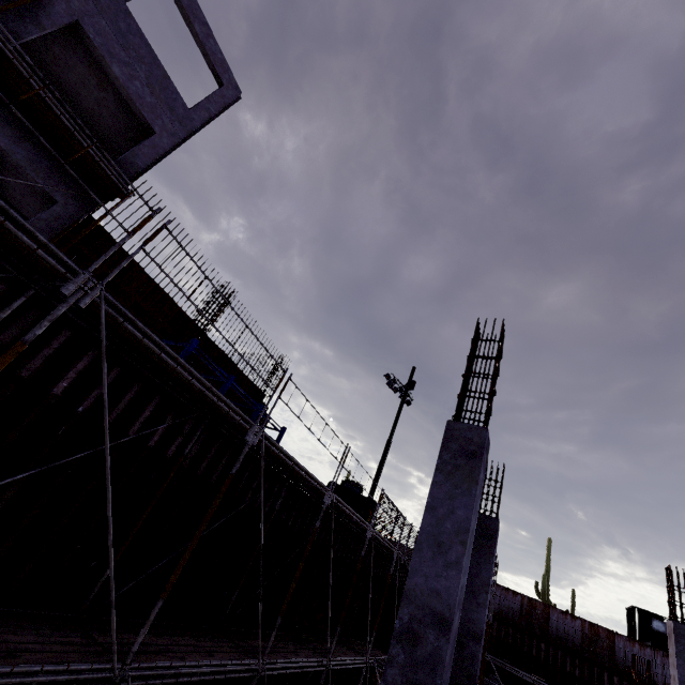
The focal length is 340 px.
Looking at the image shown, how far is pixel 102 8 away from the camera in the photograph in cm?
964

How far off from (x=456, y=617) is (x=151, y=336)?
212 inches

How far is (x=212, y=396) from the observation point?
5965 mm

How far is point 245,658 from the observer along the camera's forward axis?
301 inches

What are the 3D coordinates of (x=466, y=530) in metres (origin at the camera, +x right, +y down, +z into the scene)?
(1.58, 2.40, 4.38)

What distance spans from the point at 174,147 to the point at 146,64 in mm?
2274

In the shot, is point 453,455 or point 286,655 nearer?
point 453,455

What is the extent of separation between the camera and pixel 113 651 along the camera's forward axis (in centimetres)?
484

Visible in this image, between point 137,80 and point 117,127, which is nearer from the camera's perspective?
point 137,80

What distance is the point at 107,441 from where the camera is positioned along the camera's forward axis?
4527mm

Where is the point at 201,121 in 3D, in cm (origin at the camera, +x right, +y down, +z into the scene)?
(-516, -811, 1256)

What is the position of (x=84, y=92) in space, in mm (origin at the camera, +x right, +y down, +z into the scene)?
(-8791, -8500, 11648)

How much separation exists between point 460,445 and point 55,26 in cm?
1382

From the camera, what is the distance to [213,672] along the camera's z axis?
28.6 ft

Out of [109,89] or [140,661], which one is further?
[109,89]

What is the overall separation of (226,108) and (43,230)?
8.49 m

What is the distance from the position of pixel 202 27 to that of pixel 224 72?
135 cm

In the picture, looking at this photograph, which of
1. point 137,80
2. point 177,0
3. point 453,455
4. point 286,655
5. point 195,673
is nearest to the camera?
point 453,455

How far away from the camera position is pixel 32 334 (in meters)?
3.80

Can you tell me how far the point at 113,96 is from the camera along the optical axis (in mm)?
11305

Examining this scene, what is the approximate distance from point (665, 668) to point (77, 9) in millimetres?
44289

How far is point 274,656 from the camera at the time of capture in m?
8.59

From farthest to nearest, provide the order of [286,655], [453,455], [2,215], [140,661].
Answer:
1. [286,655]
2. [140,661]
3. [453,455]
4. [2,215]
